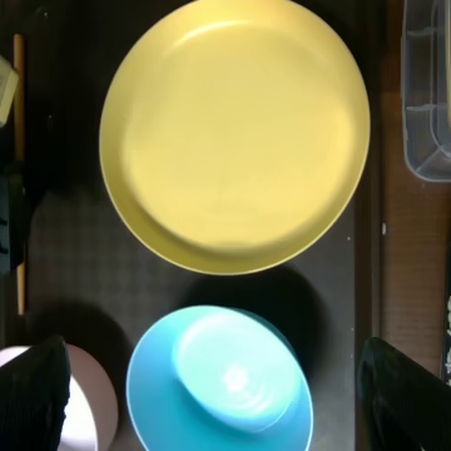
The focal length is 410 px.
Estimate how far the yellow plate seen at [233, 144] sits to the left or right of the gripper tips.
0.6 inches right, roughly.
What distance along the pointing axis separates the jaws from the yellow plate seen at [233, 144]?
About 8.1 inches, forward only.
